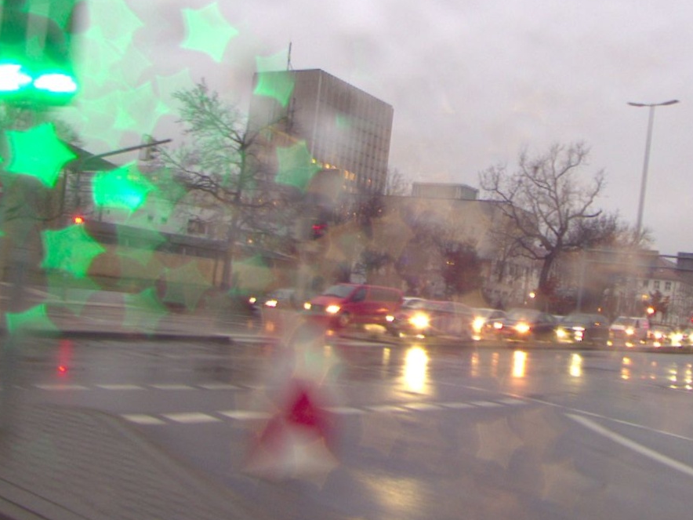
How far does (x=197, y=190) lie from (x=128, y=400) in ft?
131

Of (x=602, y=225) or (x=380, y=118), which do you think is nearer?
(x=380, y=118)

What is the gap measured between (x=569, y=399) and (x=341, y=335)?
9.83 m

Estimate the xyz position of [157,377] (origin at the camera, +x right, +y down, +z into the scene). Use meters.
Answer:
(-2.54, 1.54, 10.64)

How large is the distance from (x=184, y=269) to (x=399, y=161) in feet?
185

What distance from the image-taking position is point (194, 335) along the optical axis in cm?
1785

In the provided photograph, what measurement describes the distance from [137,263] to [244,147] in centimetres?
1150

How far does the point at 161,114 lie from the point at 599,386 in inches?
476

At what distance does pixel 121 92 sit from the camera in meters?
6.24

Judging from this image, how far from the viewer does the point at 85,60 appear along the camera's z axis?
20.2 ft

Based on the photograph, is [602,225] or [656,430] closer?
[656,430]

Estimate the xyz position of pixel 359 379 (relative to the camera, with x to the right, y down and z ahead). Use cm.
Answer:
(7, 57, 378)

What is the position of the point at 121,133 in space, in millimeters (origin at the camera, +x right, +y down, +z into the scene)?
(-1747, -943, 6301)

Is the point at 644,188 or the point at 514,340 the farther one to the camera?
the point at 644,188

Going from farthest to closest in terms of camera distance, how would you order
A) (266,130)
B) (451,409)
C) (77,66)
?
1. (266,130)
2. (451,409)
3. (77,66)

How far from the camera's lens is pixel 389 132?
12.6 feet

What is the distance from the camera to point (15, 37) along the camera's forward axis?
5.83 m

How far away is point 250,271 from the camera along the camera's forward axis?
6469 centimetres

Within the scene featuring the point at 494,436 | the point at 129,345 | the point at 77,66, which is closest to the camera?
the point at 77,66

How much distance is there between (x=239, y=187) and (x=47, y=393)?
127 feet

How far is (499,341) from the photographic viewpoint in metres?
30.0

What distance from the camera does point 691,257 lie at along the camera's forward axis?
61.3m

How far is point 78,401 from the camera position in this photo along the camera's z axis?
801 centimetres
